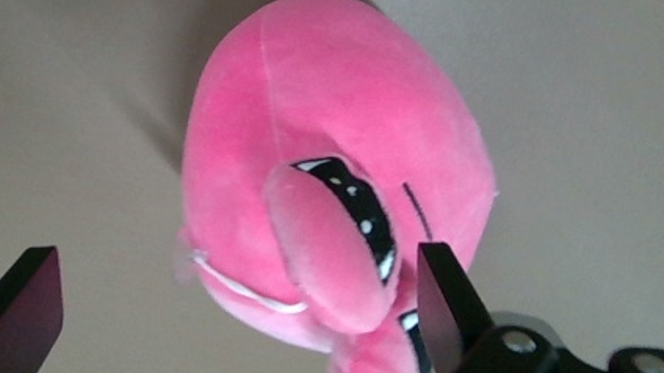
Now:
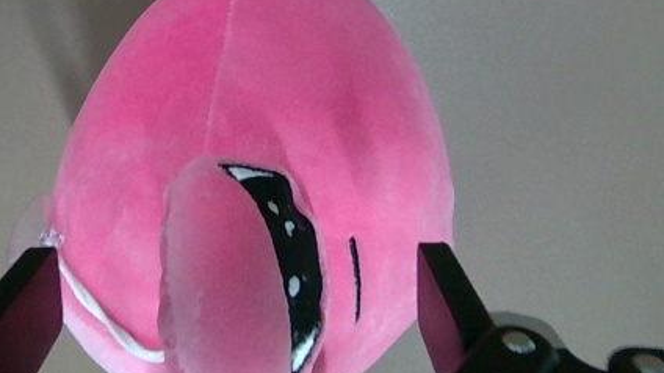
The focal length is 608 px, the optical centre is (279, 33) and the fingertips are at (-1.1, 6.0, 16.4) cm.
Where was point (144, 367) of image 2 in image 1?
[294, 318]
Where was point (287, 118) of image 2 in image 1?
[328, 117]
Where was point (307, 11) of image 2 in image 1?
[318, 35]
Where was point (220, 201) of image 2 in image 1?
[298, 187]
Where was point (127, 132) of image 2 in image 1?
[223, 165]
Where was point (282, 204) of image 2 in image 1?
[342, 176]
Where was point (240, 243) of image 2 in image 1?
[320, 209]
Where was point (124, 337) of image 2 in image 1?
[272, 303]
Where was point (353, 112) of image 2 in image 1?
[374, 96]
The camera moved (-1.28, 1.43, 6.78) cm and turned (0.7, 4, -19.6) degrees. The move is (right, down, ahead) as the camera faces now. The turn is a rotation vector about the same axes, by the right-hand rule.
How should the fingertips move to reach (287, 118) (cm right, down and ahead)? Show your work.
Match in image 1: (328, 117)
Lens distortion: small
Without the rotation = (328, 117) rotated by (-0.7, -4, 19.6) degrees = (254, 129)
Parallax in x = 254 − 287 = -33 px
Pixels from centre = 254 − 279 = -25 px
Depth = (focal length × move right − pixels from centre × move ahead) ÷ parallax = (608 × (-1.28) − (-25) × 6.78) ÷ (-33) = (-778.24 − (-169.5)) ÷ (-33) = -608.74 ÷ (-33) = 18.4 cm
Right of the camera = (x − centre x) × depth ÷ focal length = (287 − 279) × 18.4 ÷ 608 = 0.2 cm
Down from the camera = (y − centre y) × depth ÷ focal length = (118 − 33) × 18.4 ÷ 608 = 2.6 cm
Offset = (right, down, depth) − fingertips = (0.2, 2.6, 18.4) − (-1.1, 6.0, 16.4) = (1.3, -3.4, 2.0) cm
Between the fingers? no
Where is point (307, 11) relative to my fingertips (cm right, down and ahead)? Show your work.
Match in image 1: (318, 35)
Lens distortion: small
Without the rotation = (318, 35) rotated by (-0.7, -4, 19.6) degrees = (272, 48)
Parallax in y = 48 − 11 = 37 px
Pixels from centre = 48 − 33 = 15 px
Depth = (focal length × move down − pixels from centre × move ahead) ÷ parallax = (608 × 1.43 − 15 × 6.78) ÷ 37 = (869.44 − 101.7) ÷ 37 = 767.74 ÷ 37 = 20.7 cm
Right of the camera = (x − centre x) × depth ÷ focal length = (307 − 279) × 20.7 ÷ 608 = 1.0 cm
Down from the camera = (y − centre y) × depth ÷ focal length = (11 − 33) × 20.7 ÷ 608 = -0.7 cm
Offset = (right, down, depth) − fingertips = (1.0, -0.7, 20.7) − (-1.1, 6.0, 16.4) = (2.1, -6.7, 4.3) cm
Between the fingers? no
